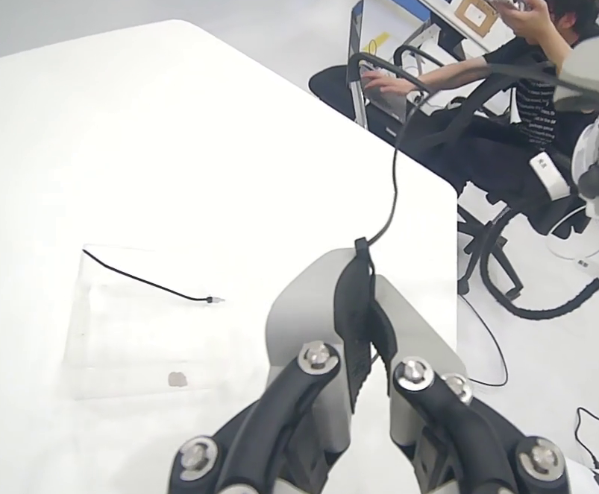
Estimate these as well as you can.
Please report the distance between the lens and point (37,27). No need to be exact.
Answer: 169 centimeters
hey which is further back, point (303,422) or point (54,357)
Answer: Point (54,357)
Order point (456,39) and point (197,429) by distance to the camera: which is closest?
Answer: Point (197,429)
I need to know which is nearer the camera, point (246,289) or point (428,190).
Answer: Point (246,289)
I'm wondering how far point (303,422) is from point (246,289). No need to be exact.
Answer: 26 centimeters
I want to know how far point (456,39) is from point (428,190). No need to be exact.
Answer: 190 centimeters
